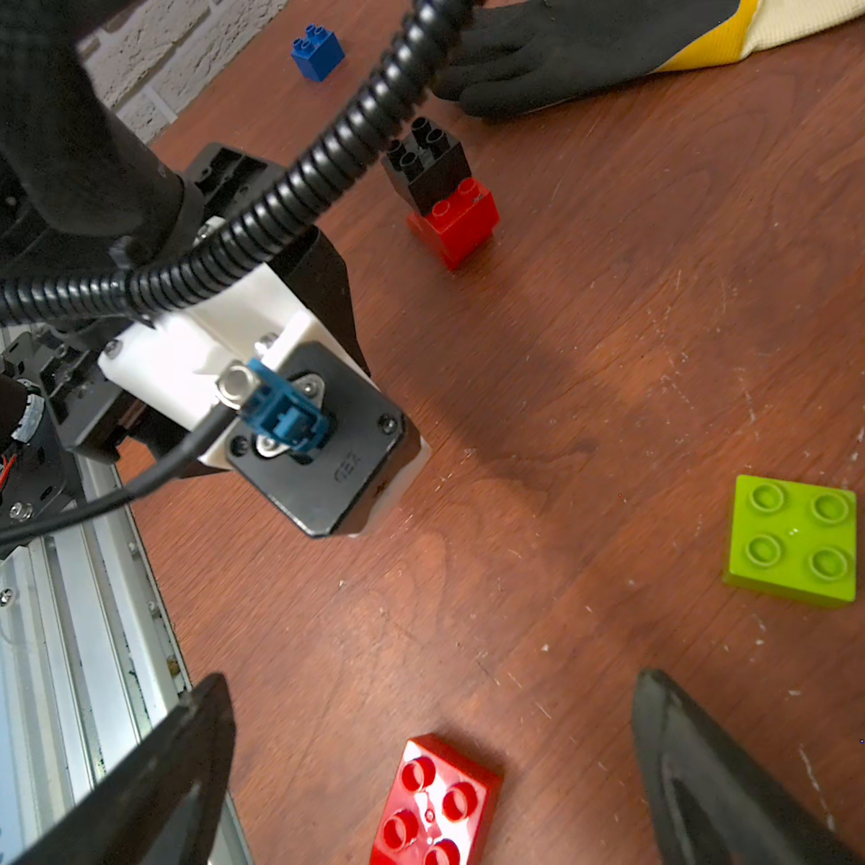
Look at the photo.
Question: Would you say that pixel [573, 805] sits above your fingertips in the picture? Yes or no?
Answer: No.

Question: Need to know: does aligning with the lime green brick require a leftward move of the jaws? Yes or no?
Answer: no

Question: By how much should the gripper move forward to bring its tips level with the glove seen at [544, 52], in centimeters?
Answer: The remaining forward travel before the fingers are even with the glove seen at [544, 52] is 27.3 cm.

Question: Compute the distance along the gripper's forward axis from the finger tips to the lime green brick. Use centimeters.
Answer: The axial distance from the jaws to the lime green brick is 6.0 cm.

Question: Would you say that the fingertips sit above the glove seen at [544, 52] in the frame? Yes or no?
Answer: No.

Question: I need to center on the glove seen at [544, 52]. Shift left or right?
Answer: The lateral correction needed for the glove seen at [544, 52] is to the right.

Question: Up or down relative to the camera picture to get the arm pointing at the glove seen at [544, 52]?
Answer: Judging by the wrist camera, the tool tip reaches alignment with the glove seen at [544, 52] by moving up.

